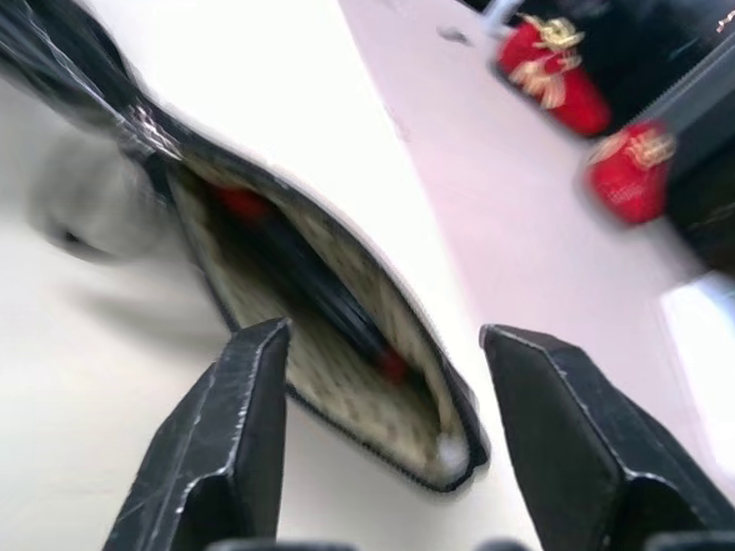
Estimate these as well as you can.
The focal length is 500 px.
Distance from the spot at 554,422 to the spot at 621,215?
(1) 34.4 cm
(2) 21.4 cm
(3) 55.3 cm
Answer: 3
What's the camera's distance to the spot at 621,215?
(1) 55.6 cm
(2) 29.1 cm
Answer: 1
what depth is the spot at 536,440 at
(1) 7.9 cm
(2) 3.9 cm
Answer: 1
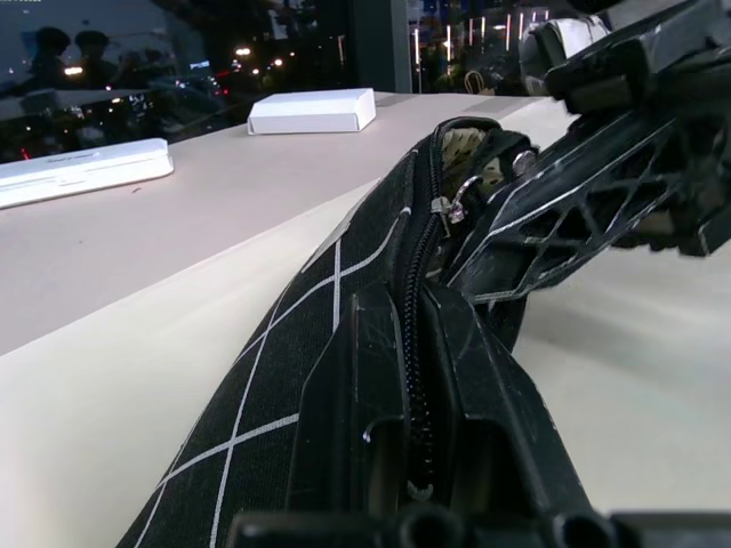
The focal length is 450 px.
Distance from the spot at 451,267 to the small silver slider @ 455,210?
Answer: 1.5 cm
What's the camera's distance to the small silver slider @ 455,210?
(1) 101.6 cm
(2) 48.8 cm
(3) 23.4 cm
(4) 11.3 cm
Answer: 4
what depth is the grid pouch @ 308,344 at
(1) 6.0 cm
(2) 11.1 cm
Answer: 2
